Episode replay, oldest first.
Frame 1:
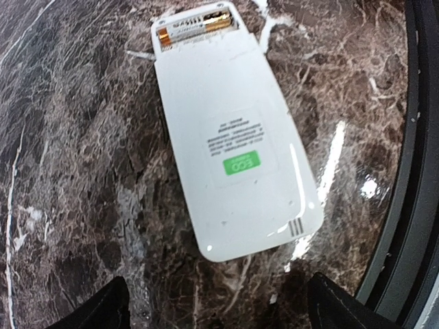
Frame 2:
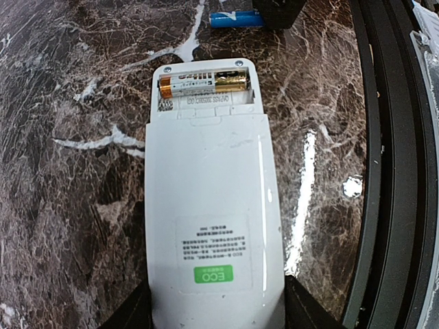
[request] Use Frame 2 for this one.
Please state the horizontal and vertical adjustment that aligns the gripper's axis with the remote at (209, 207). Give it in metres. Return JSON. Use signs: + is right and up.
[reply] {"right_m": -0.004, "up_m": 0.036}
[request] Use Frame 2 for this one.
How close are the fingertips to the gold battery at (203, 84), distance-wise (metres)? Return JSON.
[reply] {"estimate_m": 0.094}
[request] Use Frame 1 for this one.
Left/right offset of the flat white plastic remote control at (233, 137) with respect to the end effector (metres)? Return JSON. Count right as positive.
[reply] {"right_m": 0.006}
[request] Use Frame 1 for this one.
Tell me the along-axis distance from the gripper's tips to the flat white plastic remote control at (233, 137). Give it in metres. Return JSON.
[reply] {"estimate_m": 0.032}
